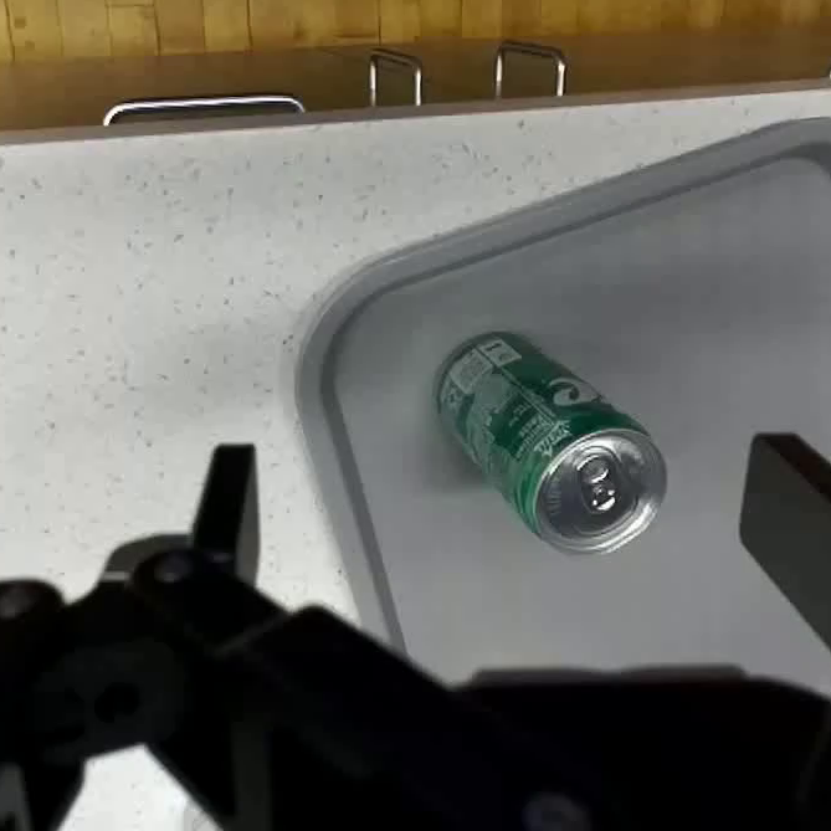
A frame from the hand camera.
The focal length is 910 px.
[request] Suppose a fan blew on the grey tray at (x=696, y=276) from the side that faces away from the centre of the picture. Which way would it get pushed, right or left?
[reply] left
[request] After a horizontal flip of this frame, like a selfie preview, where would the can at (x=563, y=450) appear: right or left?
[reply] left
